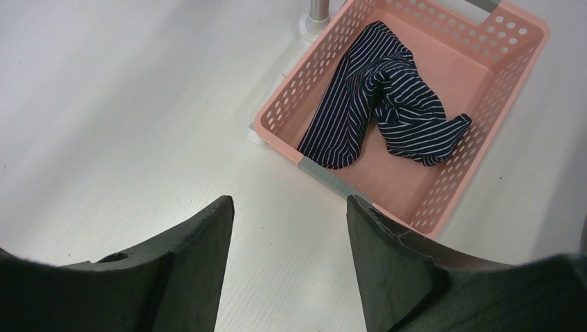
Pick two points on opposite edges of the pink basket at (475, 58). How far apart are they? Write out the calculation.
True size ≈ 20.8 cm
Opposite edges: (319, 38), (493, 136)
Size in pixels = sqrt((493 - 319)^2 + (136 - 38)^2) = 200 px
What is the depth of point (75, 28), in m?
0.434
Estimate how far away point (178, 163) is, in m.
0.379
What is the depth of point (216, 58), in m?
0.419
